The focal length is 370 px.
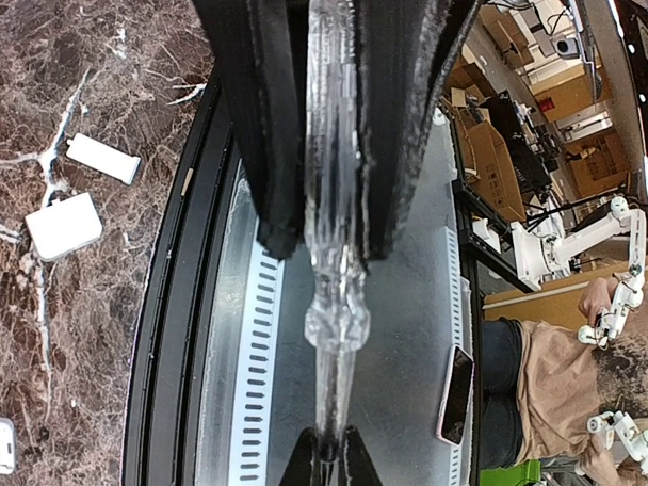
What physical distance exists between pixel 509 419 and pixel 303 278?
0.722 metres

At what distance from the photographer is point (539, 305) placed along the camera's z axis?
1.964 m

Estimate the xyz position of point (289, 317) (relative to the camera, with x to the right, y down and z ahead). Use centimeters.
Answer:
(-3.3, 7.1, 34.5)

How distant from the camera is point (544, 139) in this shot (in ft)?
10.120

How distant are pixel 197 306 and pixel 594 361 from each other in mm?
871

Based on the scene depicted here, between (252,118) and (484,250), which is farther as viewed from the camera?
(484,250)

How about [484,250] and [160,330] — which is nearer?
[160,330]

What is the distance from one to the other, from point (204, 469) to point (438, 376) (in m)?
0.370

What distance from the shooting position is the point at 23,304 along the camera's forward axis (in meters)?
0.191

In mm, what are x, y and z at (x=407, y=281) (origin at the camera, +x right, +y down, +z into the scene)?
(117, 54, 501)

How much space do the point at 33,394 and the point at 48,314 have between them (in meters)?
0.058

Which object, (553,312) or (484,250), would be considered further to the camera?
(553,312)

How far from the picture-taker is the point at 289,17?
0.043 metres

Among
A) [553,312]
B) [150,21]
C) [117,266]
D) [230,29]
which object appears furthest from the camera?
[553,312]

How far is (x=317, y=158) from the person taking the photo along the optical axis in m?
0.052

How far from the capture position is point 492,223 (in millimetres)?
767

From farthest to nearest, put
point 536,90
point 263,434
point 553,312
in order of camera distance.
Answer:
point 536,90 → point 553,312 → point 263,434

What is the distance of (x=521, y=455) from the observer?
72.9cm

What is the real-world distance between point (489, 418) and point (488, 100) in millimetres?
3120

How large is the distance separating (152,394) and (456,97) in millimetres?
3326

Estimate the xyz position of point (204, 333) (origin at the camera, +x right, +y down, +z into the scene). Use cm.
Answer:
(-9.8, 7.4, 28.3)

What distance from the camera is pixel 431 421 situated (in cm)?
46.1

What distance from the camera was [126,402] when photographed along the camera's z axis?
224 millimetres
